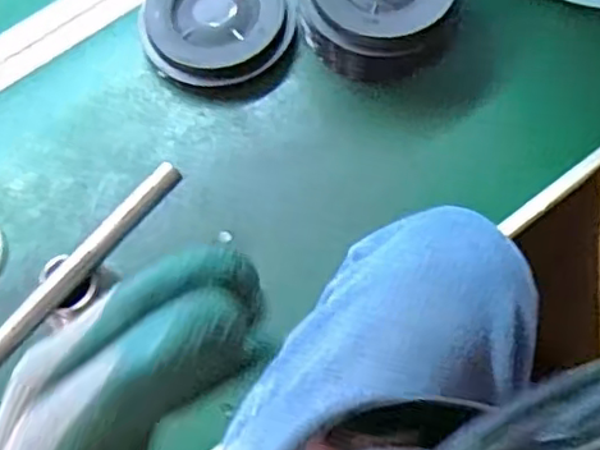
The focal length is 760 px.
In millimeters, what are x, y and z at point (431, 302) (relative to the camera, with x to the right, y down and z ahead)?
(67, 39, 394)

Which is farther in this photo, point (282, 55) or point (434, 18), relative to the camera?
point (282, 55)

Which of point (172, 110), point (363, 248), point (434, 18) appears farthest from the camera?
point (172, 110)

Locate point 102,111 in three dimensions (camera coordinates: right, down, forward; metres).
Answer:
(-0.152, -0.087, 0.584)

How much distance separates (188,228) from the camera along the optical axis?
55.8 cm

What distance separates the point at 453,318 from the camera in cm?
39.0

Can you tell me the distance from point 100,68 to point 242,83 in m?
0.116

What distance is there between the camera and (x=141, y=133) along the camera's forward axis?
1.902 feet

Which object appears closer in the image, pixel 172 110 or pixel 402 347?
pixel 402 347

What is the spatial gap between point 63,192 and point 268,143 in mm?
157

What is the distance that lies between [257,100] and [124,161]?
11.2cm

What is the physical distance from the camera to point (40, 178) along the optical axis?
1.860ft

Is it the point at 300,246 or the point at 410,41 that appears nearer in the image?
the point at 410,41

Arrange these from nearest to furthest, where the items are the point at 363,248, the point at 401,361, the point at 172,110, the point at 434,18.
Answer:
the point at 401,361 → the point at 363,248 → the point at 434,18 → the point at 172,110

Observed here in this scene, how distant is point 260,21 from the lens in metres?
0.585

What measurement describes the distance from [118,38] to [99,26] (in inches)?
1.06

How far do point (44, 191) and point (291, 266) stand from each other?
0.195m

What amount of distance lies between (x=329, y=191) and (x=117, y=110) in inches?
6.99

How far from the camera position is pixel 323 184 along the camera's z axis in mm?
607

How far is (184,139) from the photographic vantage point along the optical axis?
0.580 metres

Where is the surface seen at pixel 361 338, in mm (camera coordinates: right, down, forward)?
(31, 57, 394)

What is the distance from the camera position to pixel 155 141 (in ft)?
1.906

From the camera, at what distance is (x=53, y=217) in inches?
22.15
